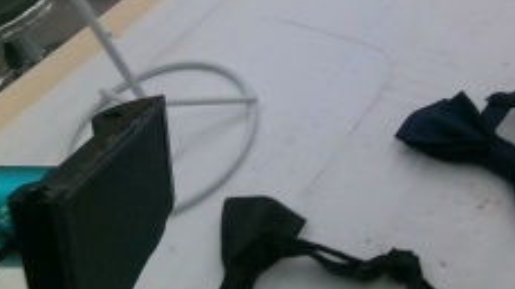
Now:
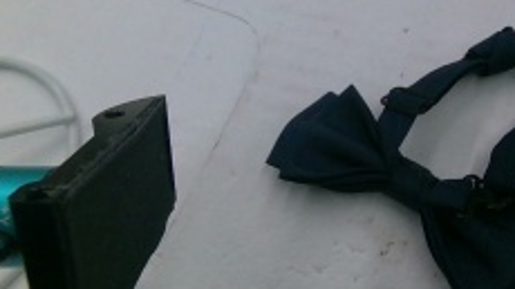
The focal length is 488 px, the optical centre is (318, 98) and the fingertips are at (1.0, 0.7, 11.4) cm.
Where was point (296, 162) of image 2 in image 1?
[417, 133]
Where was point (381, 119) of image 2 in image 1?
[484, 112]
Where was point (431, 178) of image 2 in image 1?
out of view
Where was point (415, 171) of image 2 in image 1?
[508, 146]
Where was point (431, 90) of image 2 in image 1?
out of view
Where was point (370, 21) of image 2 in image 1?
[478, 56]
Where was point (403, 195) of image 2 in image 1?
[499, 165]
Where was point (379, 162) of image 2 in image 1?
[481, 137]
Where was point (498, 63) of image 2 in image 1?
out of view
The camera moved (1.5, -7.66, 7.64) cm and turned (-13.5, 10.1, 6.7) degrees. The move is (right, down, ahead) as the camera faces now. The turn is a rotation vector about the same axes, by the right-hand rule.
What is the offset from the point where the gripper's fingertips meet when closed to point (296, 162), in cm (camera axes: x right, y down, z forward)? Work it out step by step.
Match in image 1: (417, 133)
Lens distortion: small
With the camera's turn undone = (417, 133) rotated by (13.5, -10.1, -6.7) degrees = (327, 11)
Shift in y = 11 - 162 = -151 px
Pixels from centre = 11 - 98 = -87 px
Depth = (focal length · move down - pixels from centre · move ahead) / shift = (488 · (-7.66) - (-87) · 7.64) / (-151) = (-3738.08 - (-664.68)) / (-151) = -3073.4 / (-151) = 20.4 cm
Right of the camera = (x - centre x) · depth / focal length = (296 - 318) · 20.4 / 488 = -0.9 cm
Down from the camera = (y - centre y) · depth / focal length = (162 - 98) · 20.4 / 488 = 2.7 cm
From the fingertips = (right, down, depth) - fingertips = (-0.9, 2.7, 20.4) - (1.0, 0.7, 11.4) = (-1.9, 2.0, 9.0) cm
Between the fingers? no
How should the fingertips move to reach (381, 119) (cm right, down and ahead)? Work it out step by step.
Match in image 1: (484, 112)
Lens distortion: small
With the camera's turn undone = (484, 112) rotated by (13.5, -10.1, -6.7) degrees = (389, -17)
Shift in y = -17 - 119 = -136 px
Pixels from centre = -17 - 98 = -115 px
Depth = (focal length · move down - pixels from centre · move ahead) / shift = (488 · (-7.66) - (-115) · 7.64) / (-136) = (-3738.08 - (-878.6)) / (-136) = -2859.48 / (-136) = 21.0 cm
Right of the camera = (x - centre x) · depth / focal length = (381 - 318) · 21.0 / 488 = 2.7 cm
Down from the camera = (y - centre y) · depth / focal length = (119 - 98) · 21.0 / 488 = 0.9 cm
From the fingertips = (right, down, depth) - fingertips = (2.7, 0.9, 21.0) - (1.0, 0.7, 11.4) = (1.7, 0.2, 9.6) cm
Between the fingers? no
